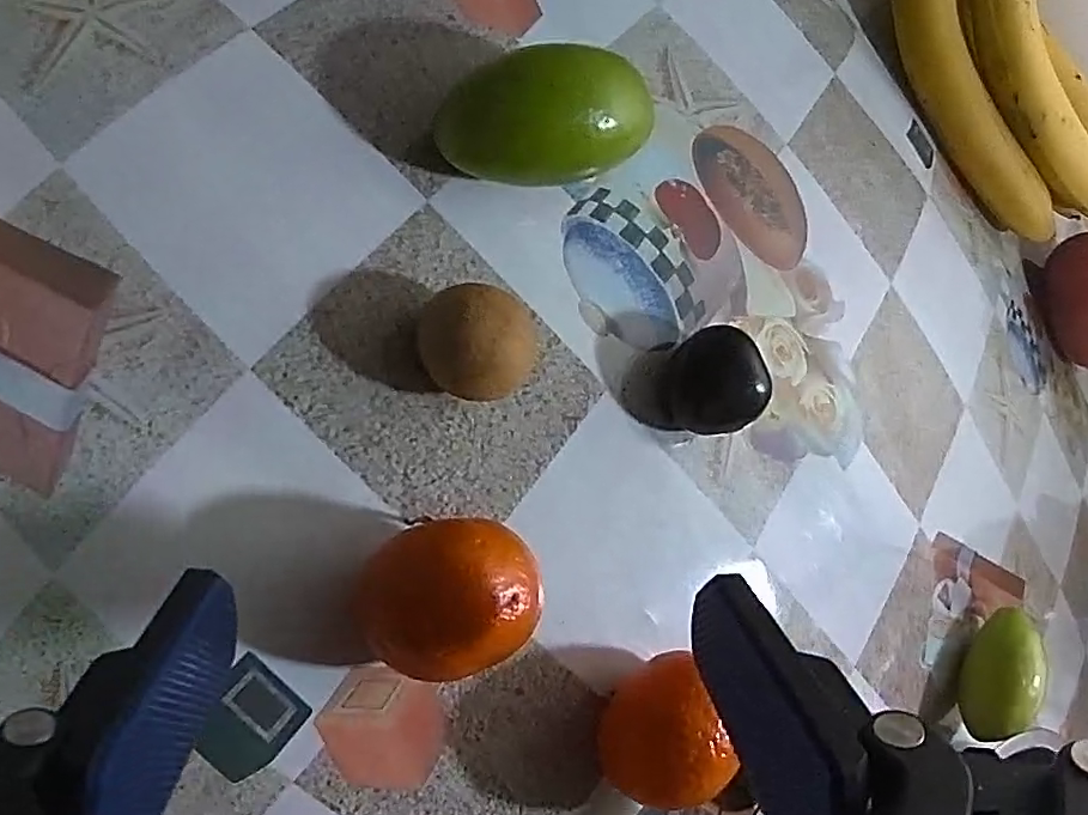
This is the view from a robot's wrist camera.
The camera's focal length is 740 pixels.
Operator: Can I get the width of the tan round fruit at pixel (476,329), in centimeters? A rough figure will do. Digits only.
Robot: 3
